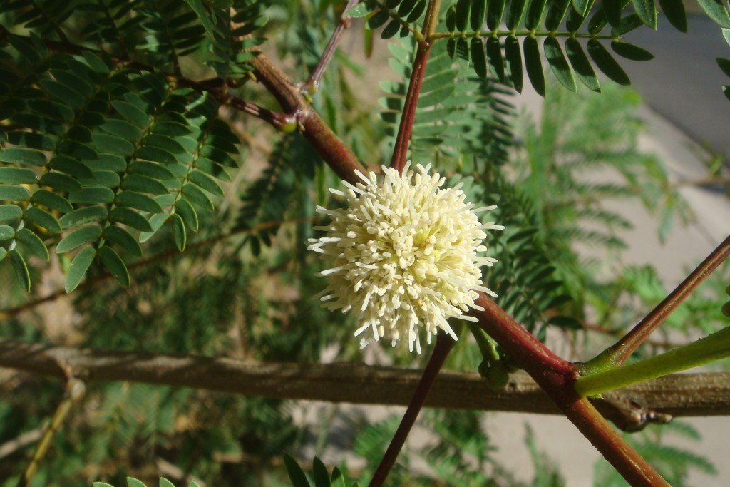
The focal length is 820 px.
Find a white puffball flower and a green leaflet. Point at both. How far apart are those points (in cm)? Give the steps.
White puffball flower: pixel (403, 254), depth ≈ 9.2 cm
Green leaflet: pixel (534, 65), depth ≈ 10.9 cm
Gap in the image plane ≈ 3.1 cm
Depth gap = 10.9 − 9.2 = 1.7 cm
Total distance = √(gap in the image plane² + depth gap²) = √(3.1² + 1.7²) = 3.5 cm
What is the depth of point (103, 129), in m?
0.103
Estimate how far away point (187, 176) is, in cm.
10.6
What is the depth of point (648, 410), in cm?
11.2
